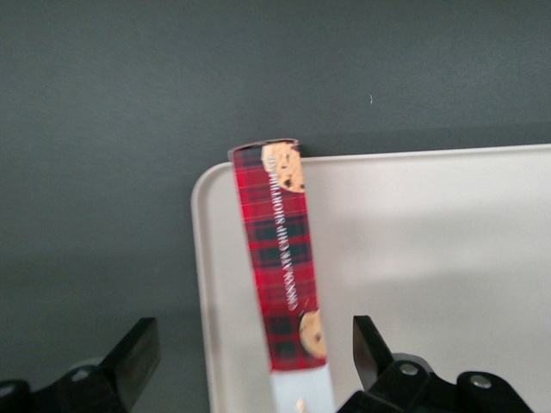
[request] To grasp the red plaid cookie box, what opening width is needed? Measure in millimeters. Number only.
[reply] 36
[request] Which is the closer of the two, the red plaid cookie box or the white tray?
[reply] red plaid cookie box
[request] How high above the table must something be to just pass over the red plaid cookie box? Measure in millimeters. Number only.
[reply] 86
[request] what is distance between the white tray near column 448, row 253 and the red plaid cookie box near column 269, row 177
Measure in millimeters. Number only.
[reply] 182
